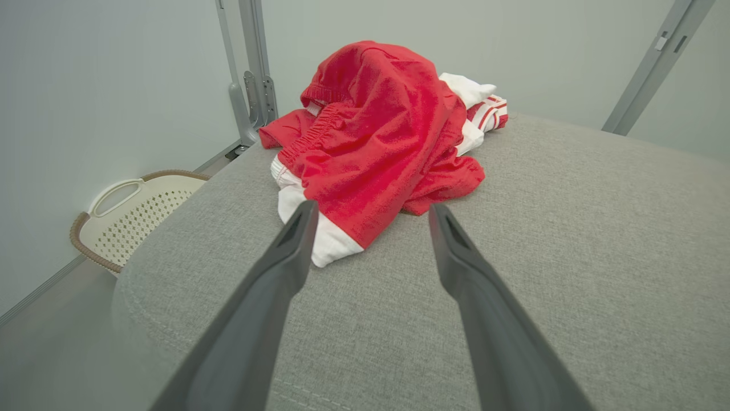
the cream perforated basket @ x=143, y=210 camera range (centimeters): 52.8
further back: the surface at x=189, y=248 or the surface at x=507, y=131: surface at x=507, y=131
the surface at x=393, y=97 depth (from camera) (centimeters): 20.4
